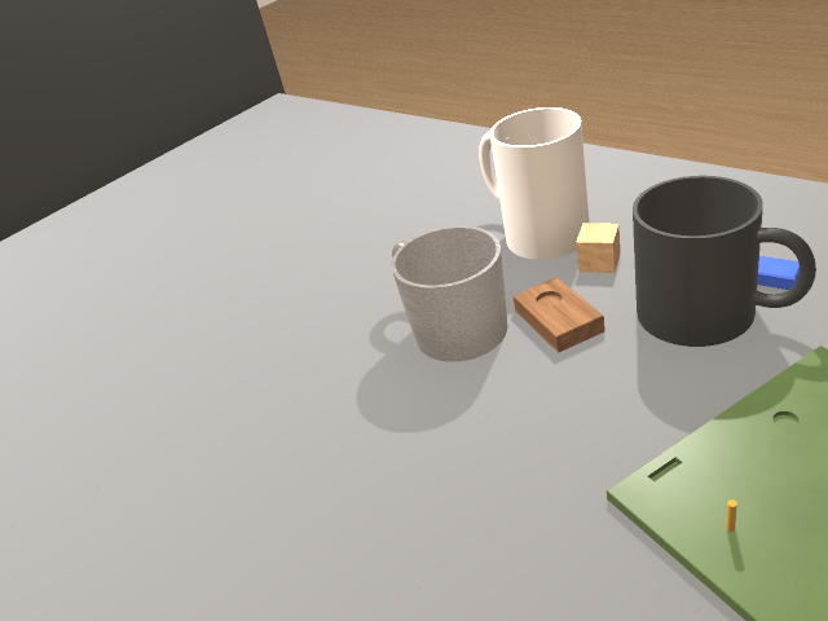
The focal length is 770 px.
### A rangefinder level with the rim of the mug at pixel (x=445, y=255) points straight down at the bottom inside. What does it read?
70 mm.

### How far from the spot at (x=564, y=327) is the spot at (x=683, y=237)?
113 mm.

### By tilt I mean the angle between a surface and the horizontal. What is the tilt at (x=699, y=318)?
90°.

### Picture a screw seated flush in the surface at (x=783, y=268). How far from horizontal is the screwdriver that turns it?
89°.

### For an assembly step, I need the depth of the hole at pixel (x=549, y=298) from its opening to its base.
4 mm.

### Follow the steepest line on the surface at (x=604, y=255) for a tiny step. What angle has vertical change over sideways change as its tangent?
90°.

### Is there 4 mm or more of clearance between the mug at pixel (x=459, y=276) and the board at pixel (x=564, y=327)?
Yes.

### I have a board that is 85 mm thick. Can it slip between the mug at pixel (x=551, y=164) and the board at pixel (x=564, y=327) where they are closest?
No.

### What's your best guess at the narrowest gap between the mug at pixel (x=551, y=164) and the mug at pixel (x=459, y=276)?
68 mm.

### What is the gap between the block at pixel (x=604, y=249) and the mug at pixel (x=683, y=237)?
38 mm.

